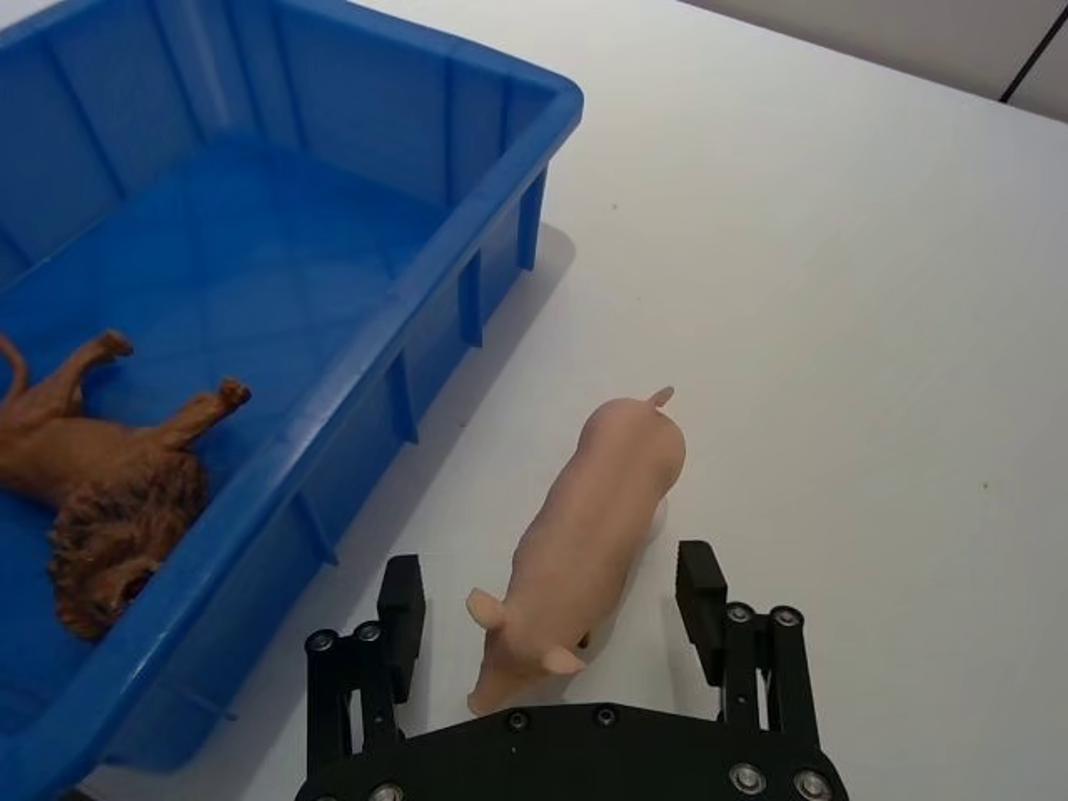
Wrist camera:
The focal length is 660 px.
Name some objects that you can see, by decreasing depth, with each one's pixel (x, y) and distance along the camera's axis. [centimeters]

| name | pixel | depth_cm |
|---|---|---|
| blue plastic bin | [321, 206] | 28.1 |
| brown toy lion | [124, 498] | 16.2 |
| pink toy pig | [571, 564] | 16.2 |

